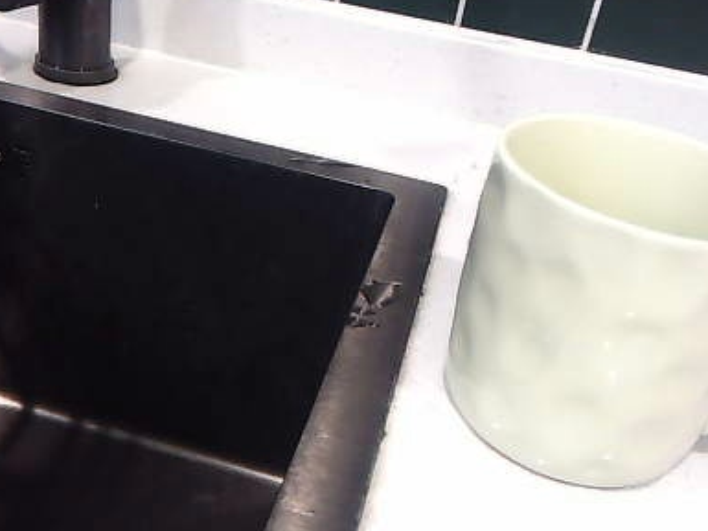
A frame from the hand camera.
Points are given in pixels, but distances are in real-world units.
Say how far pixel column 596, row 258 is from pixel column 468, row 212.
Answer:
Approximately 20.5 cm.
For pixel column 554, row 375 and pixel column 468, row 212, whose distance to the camera is larger?
Answer:
Pixel column 468, row 212 is deeper.
whats closer to the camera pixel column 296, row 153 or pixel column 596, row 258
Answer:
Pixel column 596, row 258, it seems.
Work out how far pixel column 296, row 153 is from pixel column 554, row 375.
Answer:
Approximately 23.2 cm.
Find the distance between pixel column 322, row 179 and the camera.
Answer:
The camera is 42.4 cm from pixel column 322, row 179.
How far does pixel column 199, row 239 lie from the point of view of this shot?
Answer:
The camera is 45.0 cm from pixel column 199, row 239.
